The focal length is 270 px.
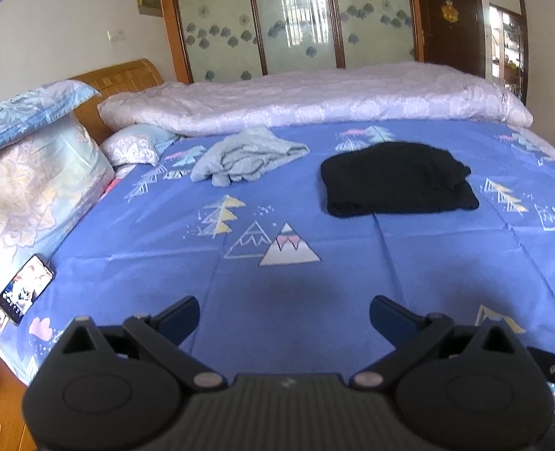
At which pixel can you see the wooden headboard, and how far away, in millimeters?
(121,80), 1186 millimeters

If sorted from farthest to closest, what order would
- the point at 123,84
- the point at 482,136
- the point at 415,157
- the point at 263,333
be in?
the point at 123,84 → the point at 482,136 → the point at 415,157 → the point at 263,333

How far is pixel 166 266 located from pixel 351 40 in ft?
7.38

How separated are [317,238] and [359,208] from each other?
86 millimetres

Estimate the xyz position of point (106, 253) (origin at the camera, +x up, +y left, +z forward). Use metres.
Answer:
(-0.053, 0.347, 0.472)

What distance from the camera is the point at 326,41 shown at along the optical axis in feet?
6.04

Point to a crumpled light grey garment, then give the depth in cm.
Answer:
(245, 156), 58.2 cm

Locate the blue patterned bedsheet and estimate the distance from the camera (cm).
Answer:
[281, 287], 34.4 cm

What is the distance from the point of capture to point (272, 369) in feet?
0.83

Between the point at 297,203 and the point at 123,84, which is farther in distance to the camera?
the point at 123,84

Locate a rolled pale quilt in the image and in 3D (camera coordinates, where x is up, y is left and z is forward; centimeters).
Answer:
[318, 98], at (47.4, -14.7, 92.7)

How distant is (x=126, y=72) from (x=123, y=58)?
7.15 inches

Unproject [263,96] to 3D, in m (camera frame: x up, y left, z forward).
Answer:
(0.554, 0.065, 1.076)

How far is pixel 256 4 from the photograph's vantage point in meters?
1.67

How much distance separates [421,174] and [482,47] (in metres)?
2.94

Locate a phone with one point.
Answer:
(26,287)

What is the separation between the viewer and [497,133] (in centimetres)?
69.8

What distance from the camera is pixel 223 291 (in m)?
0.35

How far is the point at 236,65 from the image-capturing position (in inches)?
78.06

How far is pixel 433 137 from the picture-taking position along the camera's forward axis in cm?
70.0

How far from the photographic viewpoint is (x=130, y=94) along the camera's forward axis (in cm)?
112.6
